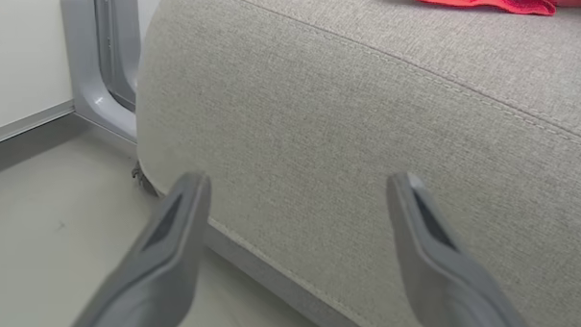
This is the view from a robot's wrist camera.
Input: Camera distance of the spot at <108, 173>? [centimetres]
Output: 67.7
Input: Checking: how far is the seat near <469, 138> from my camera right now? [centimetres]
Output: 28.2
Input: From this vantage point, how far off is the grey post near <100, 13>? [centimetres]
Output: 65.9
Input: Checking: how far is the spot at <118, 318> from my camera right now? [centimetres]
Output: 6.9
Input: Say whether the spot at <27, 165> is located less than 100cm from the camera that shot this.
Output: Yes
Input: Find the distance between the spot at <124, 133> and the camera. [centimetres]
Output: 66.3
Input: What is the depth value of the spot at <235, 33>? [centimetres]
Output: 36.7
